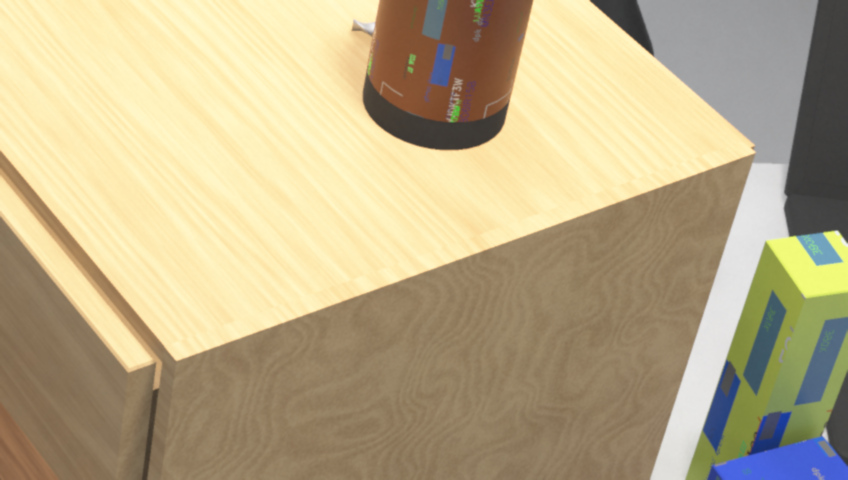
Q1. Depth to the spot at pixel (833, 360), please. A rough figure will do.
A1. 4 ft

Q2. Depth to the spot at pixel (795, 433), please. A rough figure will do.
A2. 4 ft

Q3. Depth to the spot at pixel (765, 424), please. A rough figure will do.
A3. 4 ft

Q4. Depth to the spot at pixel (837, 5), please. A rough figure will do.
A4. 5 ft

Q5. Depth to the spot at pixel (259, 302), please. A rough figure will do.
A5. 3 ft

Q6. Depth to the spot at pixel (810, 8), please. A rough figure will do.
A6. 10 ft

